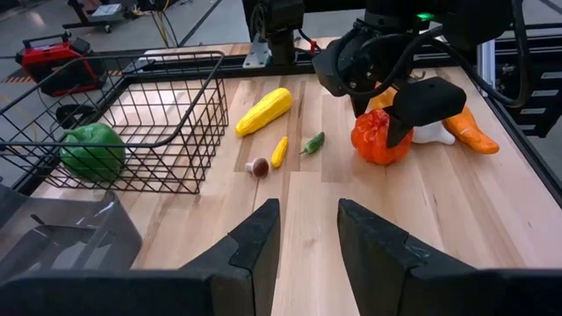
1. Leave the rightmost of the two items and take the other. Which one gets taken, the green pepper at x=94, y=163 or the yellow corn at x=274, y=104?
the green pepper
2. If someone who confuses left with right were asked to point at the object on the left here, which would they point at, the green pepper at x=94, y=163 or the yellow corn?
the yellow corn
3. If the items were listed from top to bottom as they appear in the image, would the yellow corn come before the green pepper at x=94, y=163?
yes
